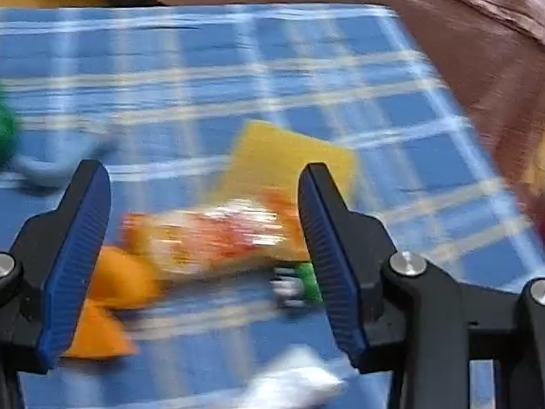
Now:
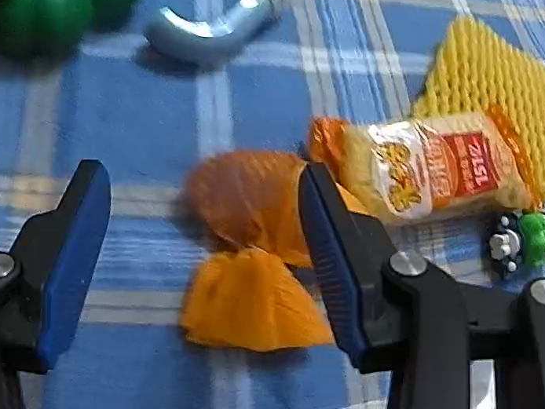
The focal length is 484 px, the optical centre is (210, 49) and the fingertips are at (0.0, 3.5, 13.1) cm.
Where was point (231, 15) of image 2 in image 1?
[71, 152]
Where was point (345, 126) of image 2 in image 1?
[141, 218]
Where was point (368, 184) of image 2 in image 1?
[149, 254]
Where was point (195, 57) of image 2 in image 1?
[48, 183]
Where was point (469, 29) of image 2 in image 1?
[259, 131]
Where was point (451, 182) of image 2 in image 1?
[217, 248]
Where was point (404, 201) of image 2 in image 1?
[185, 263]
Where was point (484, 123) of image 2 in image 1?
[252, 204]
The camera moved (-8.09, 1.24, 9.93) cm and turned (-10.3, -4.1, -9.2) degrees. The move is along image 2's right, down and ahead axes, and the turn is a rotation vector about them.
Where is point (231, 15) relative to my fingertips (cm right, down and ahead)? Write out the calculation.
Match in image 1: (71, 152)
Lens distortion: too large to triangulate
Depth: about 19.7 cm
Right of the camera = (x - centre x) * depth / focal length = (231 - 210) * 19.7 / 484 = 0.9 cm
Down from the camera = (y - centre y) * depth / focal length = (15 - 49) * 19.7 / 484 = -1.4 cm
From the fingertips = (right, down, depth) - fingertips = (0.9, -1.4, 19.7) - (0.0, 3.5, 13.1) = (0.9, -4.9, 6.6) cm
Between the fingers? no
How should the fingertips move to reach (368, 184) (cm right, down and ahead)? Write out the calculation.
Match in image 1: (149, 254)
Lens distortion: too large to triangulate
Depth: about 15.7 cm
Right of the camera: about 5.5 cm
Down from the camera: about 4.7 cm
From the fingertips = (right, down, depth) - fingertips = (5.5, 4.7, 15.7) - (0.0, 3.5, 13.1) = (5.5, 1.2, 2.6) cm
Between the fingers? no
